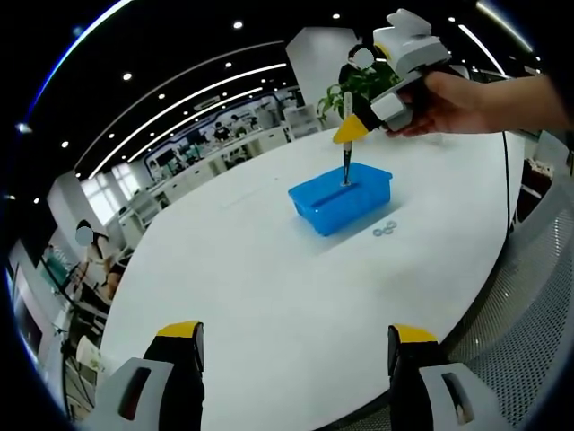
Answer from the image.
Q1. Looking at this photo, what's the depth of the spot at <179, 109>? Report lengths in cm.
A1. Around 374.7 centimeters.

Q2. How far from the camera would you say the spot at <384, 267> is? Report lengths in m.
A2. Looks like 0.221 meters.

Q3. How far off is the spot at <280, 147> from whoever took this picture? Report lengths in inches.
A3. The depth is 40.8 inches.

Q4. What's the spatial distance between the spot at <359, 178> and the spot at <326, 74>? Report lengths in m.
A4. Estimated: 3.045 meters.

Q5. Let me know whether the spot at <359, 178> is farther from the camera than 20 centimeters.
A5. Yes.

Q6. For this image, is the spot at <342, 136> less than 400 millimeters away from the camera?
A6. Yes.

